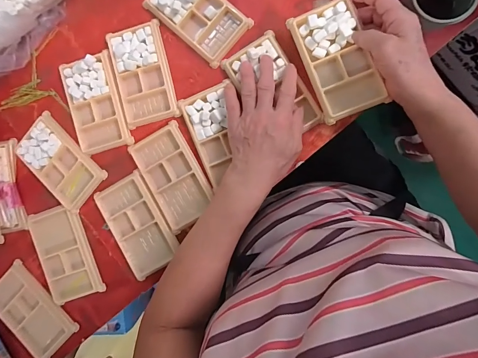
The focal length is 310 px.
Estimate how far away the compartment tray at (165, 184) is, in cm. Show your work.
Opposite edges: (151, 134), (197, 218)
Physical size: about 13.4 cm
Size in the image = sqrt((197 - 151)^2 + (218 - 134)^2) = 96 px
Distance from the camera = focal length * physical size / size in the image = 310 * 13.4 / 96 = 43.3 cm
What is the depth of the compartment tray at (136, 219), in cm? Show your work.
Opposite edges: (114, 184), (163, 267)
Physical size: about 13.7 cm
Size in the image = sqrt((163 - 114)^2 + (267 - 184)^2) = 96 px
Distance from the camera = focal length * physical size / size in the image = 310 * 13.7 / 96 = 44.2 cm
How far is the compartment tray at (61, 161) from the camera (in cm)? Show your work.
Opposite edges: (28, 130), (90, 195)
Physical size: about 13.0 cm
Size in the image = sqrt((90 - 28)^2 + (195 - 130)^2) = 90 px
Distance from the camera = focal length * physical size / size in the image = 310 * 13.0 / 90 = 44.8 cm
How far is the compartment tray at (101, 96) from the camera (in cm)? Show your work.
Opposite edges: (82, 58), (109, 149)
Physical size: about 13.5 cm
Size in the image = sqrt((109 - 82)^2 + (149 - 58)^2) = 95 px
Distance from the camera = focal length * physical size / size in the image = 310 * 13.5 / 95 = 44.1 cm
